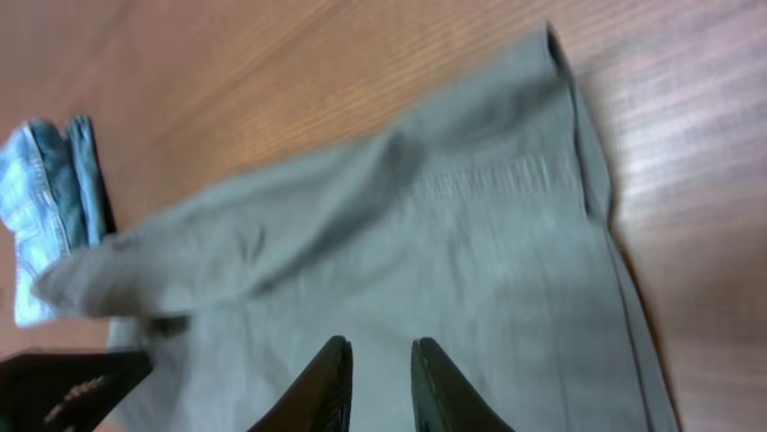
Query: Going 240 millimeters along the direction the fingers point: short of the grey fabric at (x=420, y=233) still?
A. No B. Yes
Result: A
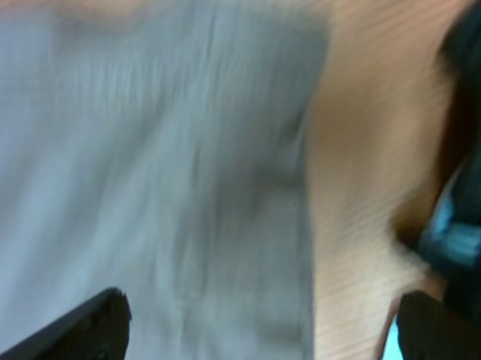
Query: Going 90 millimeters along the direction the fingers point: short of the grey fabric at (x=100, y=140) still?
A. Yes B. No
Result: A
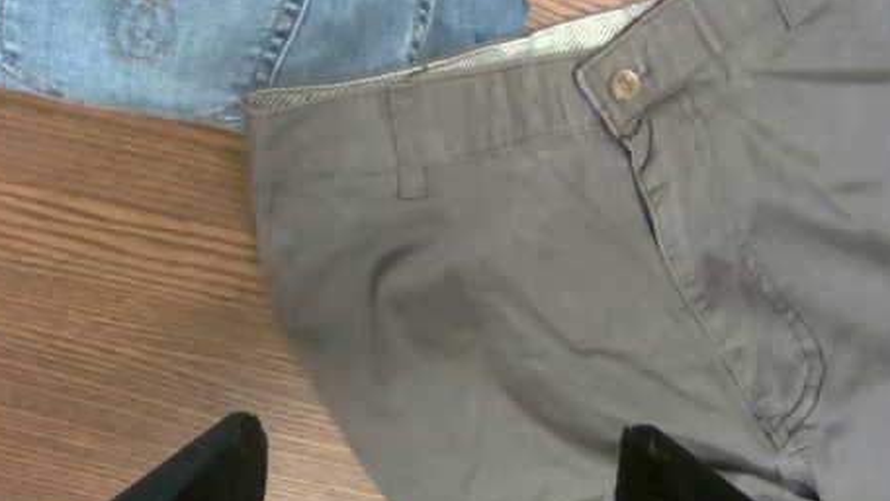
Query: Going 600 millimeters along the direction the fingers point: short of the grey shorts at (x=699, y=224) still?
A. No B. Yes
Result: A
